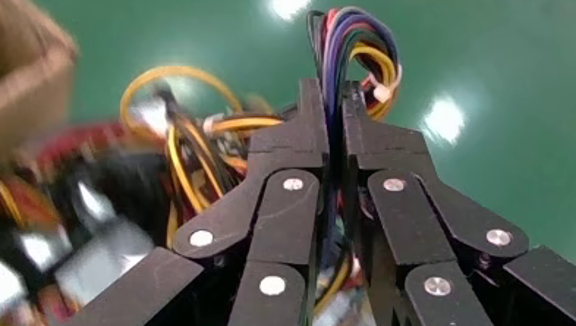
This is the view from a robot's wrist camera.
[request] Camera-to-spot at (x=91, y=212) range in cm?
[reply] 53.5 centimeters
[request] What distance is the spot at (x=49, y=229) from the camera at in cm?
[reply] 51.4 centimeters
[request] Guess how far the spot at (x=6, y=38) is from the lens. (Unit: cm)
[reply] 61.0 centimeters
